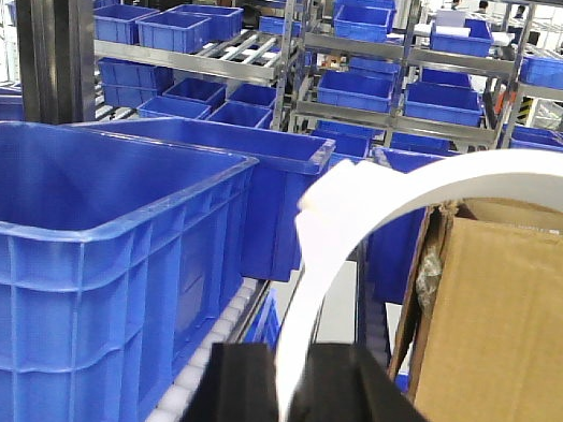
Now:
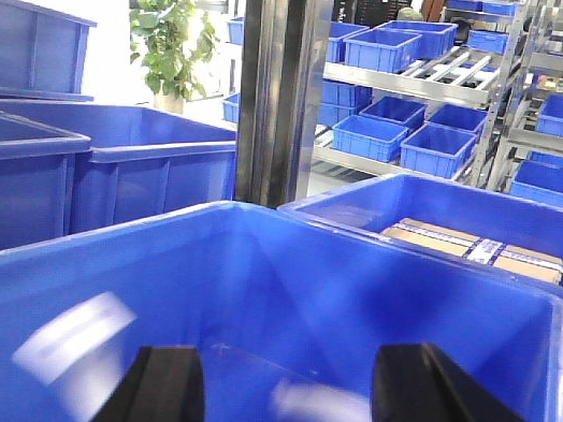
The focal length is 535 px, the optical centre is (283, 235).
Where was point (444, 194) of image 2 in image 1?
[215, 132]
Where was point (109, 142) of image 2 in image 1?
out of view
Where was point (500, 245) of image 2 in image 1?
hidden
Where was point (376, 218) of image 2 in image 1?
hidden
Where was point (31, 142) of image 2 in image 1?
out of view
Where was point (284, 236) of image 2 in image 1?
[67, 144]
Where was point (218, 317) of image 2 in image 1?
[21, 217]
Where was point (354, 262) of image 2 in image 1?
[124, 155]
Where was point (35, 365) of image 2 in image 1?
out of view
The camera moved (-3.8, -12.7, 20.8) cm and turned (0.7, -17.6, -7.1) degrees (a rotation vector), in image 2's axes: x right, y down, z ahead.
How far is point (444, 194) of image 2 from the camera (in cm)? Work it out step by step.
In image 1: (215, 132)
Lens distortion: small
Corrected for the turn = (215, 132) rotated by (-0.7, 17.6, 7.1) degrees = (393, 140)
Parallax in y = 140 - 194 = -54 px
Pixels from centre = 140 - 235 = -95 px
Depth = (focal length * move down - pixels from centre * move ahead) / parallax = (535 * (-12.7) - (-95) * 20.8) / (-54) = (-6794.5 - (-1976)) / (-54) = -4818.5 / (-54) = 89.2 cm
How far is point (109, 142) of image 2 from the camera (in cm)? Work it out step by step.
In image 1: out of view, so can't triangulate
Depth by eye ~ 106.8 cm
